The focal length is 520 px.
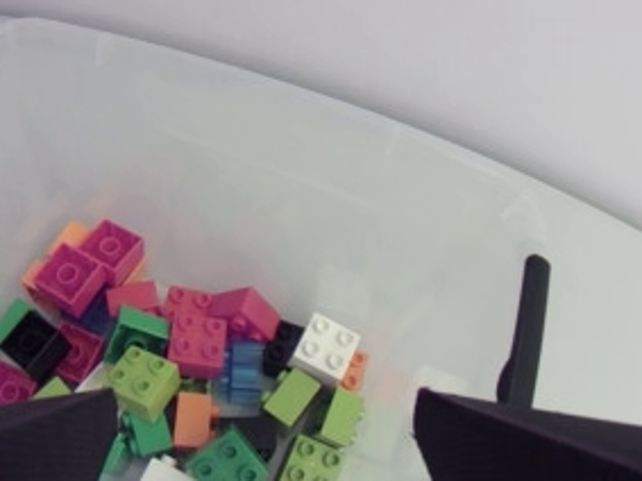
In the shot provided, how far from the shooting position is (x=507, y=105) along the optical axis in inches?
17.45

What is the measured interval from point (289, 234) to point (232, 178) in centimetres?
4.2

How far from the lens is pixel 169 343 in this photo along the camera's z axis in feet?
0.90

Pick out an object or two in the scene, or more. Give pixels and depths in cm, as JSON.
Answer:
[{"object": "container", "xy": [316, 193], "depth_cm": 24.1}, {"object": "bricks", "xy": [205, 366], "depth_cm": 27.4}]

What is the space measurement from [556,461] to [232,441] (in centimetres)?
21.5

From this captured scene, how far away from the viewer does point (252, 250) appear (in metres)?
0.29

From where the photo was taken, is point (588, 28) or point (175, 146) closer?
point (175, 146)

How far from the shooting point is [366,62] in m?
0.46

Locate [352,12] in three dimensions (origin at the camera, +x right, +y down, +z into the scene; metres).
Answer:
(0.031, -0.199, 0.419)

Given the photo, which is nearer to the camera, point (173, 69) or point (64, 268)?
point (173, 69)

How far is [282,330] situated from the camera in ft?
1.04

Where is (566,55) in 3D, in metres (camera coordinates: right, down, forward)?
(0.210, -0.157, 0.384)

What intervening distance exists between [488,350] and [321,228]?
113mm

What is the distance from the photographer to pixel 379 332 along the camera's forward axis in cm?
30.1

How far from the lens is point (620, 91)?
15.22 inches

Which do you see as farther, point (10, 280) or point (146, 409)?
point (10, 280)

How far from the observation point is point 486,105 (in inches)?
17.75

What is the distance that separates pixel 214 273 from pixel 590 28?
351 millimetres
